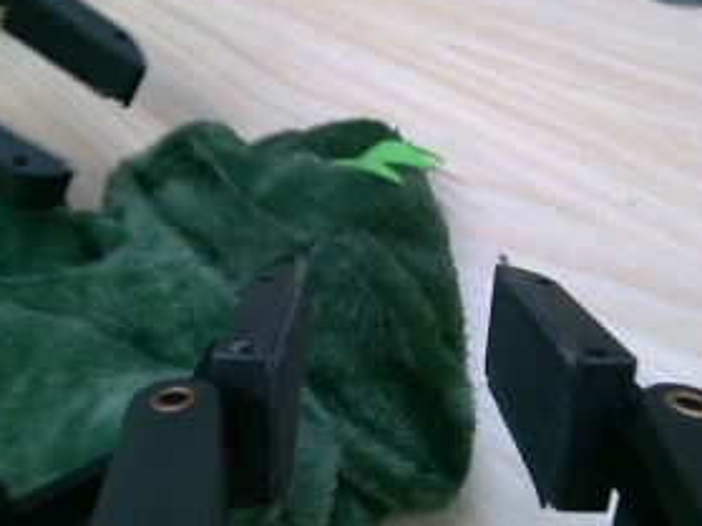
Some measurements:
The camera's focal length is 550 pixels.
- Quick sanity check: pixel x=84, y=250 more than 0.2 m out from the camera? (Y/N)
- N
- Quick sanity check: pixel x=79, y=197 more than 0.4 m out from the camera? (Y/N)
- N
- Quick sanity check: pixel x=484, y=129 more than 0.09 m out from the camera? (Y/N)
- Y
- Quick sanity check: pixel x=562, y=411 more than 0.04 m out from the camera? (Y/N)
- Y
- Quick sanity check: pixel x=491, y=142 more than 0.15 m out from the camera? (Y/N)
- Y
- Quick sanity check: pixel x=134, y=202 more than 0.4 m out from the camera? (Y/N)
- N
